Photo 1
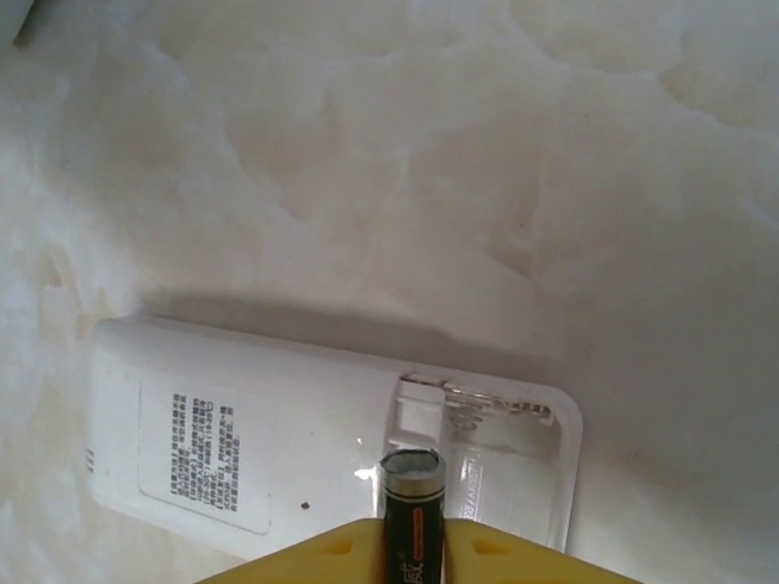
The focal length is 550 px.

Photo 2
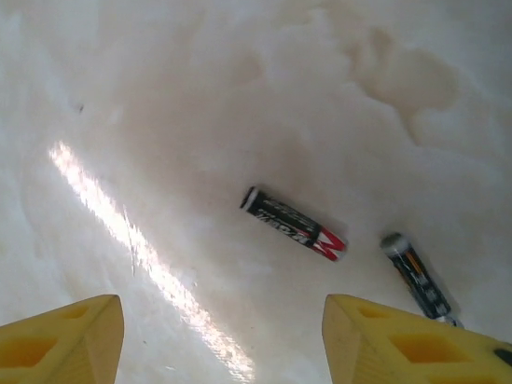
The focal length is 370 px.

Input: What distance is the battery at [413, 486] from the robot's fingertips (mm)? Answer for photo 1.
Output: The gap is 17mm.
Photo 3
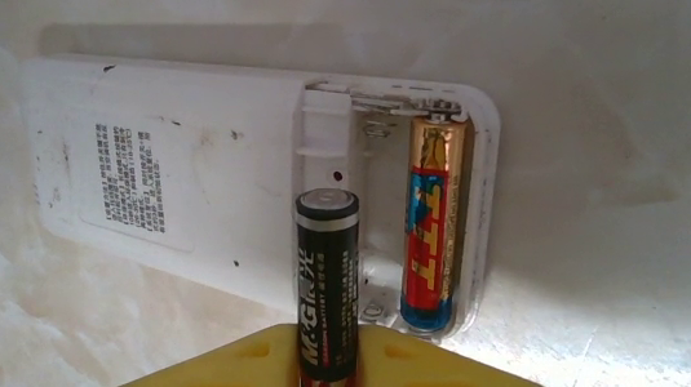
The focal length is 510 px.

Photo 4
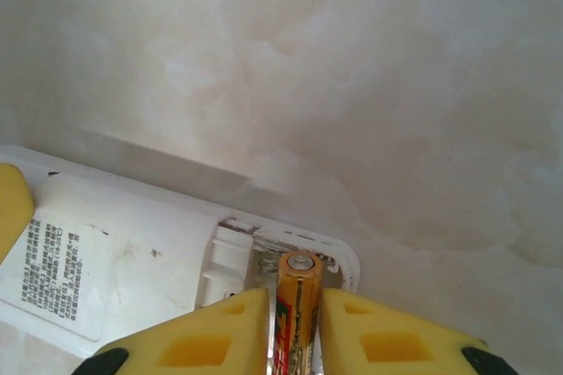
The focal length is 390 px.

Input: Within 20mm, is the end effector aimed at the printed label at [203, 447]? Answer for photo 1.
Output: no
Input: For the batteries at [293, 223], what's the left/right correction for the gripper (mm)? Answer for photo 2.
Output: Something like 27mm right.
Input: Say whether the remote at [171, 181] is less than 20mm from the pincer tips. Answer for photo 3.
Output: no
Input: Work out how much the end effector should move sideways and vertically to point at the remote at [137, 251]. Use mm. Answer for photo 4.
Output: Just 42mm left and 7mm up.
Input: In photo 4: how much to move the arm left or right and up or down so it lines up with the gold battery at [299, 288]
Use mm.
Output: Correction is 1mm right and 10mm up.
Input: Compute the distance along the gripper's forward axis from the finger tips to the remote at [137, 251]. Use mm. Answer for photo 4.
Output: Around 12mm forward.
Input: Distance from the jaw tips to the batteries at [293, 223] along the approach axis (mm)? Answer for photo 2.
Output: 47mm from the fingertips.
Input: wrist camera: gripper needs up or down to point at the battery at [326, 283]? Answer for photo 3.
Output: Up, in the camera frame.
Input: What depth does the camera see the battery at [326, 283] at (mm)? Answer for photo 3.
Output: Maybe 80mm.
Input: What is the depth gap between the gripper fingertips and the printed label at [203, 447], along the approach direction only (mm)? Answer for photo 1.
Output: 38mm.
